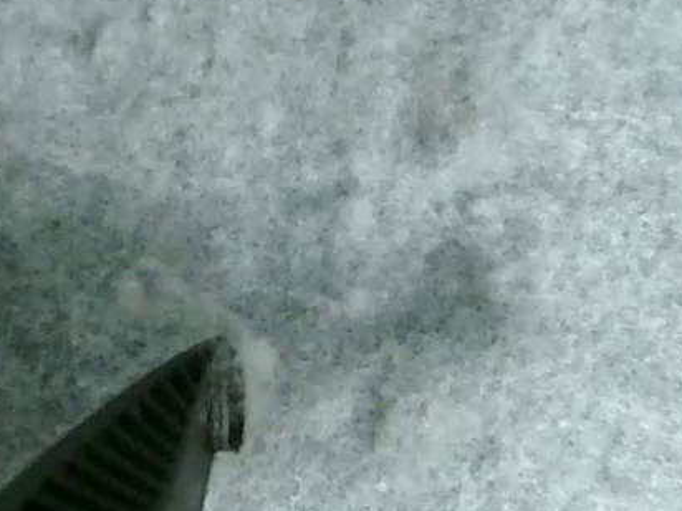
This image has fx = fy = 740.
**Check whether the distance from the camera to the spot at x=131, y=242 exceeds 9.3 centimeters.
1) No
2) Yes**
2

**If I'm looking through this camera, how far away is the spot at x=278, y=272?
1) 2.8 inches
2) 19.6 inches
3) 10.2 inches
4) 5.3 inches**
4

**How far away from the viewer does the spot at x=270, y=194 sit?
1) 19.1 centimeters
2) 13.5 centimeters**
2

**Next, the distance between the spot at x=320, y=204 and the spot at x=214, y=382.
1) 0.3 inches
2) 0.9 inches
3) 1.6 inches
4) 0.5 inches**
3

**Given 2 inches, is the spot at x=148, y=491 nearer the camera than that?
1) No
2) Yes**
1

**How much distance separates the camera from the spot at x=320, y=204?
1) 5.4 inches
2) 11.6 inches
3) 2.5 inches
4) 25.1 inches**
1

